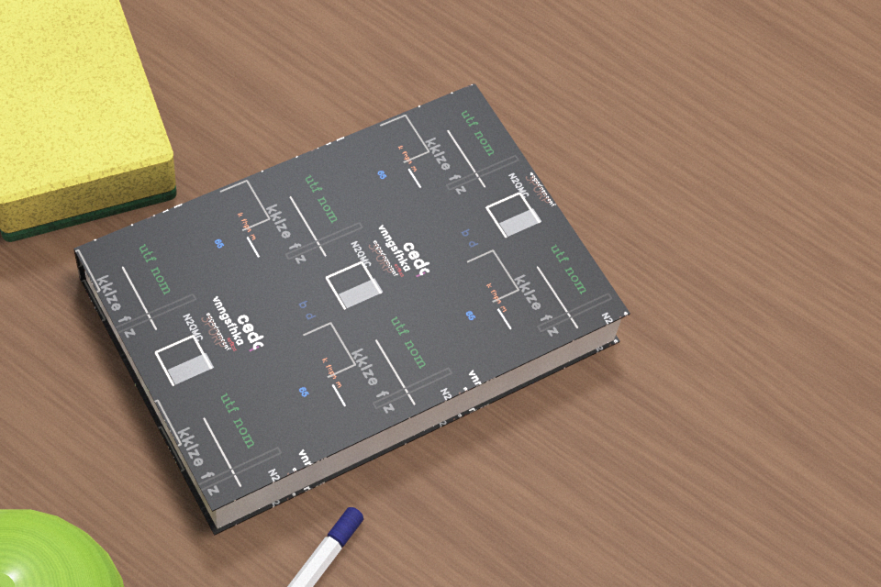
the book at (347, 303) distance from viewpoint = 667 mm
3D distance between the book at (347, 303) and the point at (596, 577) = 138 mm
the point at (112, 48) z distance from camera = 707 mm
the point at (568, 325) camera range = 671 mm
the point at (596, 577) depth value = 647 mm
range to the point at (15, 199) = 671 mm
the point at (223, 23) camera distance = 757 mm
